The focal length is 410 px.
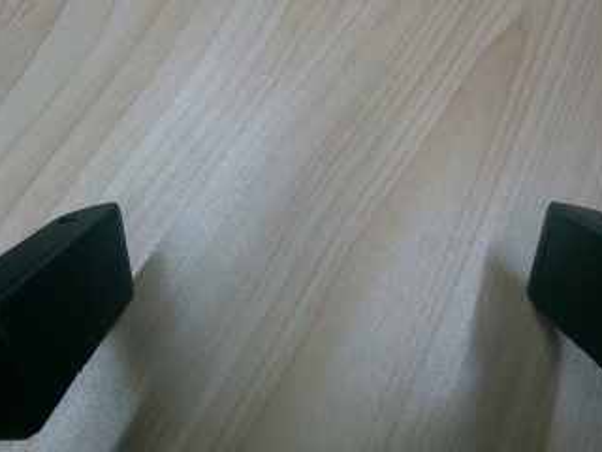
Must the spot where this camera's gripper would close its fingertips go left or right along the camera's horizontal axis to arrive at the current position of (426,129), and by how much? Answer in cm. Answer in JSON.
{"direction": "right", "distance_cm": 3.0}

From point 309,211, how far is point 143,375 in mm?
54

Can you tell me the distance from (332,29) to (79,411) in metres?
0.123

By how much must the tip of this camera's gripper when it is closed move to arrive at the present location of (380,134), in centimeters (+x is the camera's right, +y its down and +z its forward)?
(1.7, -2.1, 0.5)

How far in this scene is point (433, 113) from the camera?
116mm

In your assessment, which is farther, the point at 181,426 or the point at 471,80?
the point at 471,80

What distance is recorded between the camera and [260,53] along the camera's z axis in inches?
4.87

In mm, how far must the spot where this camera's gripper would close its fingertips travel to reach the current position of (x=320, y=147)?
17

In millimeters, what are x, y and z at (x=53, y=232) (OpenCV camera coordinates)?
(-40, 1, 66)

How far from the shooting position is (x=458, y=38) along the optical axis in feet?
0.416

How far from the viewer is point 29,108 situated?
0.116 m

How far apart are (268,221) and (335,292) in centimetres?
2.5

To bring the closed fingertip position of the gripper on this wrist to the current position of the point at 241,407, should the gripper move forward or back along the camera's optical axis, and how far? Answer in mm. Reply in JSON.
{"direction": "back", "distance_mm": 21}

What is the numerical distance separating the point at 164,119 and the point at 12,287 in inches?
2.87

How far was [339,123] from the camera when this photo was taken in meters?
0.114

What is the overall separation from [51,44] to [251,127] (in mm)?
70

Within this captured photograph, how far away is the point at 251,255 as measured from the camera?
0.327 feet

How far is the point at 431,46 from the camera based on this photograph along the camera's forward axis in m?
0.126

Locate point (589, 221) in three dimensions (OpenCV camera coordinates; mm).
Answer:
(51, -1, 71)

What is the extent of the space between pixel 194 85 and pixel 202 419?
89 mm

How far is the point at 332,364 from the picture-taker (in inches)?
3.55

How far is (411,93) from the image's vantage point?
0.388ft

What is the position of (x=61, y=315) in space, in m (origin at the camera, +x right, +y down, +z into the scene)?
(-0.036, 0.013, 0.060)

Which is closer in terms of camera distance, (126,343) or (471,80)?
(126,343)

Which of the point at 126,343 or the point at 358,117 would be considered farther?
the point at 358,117
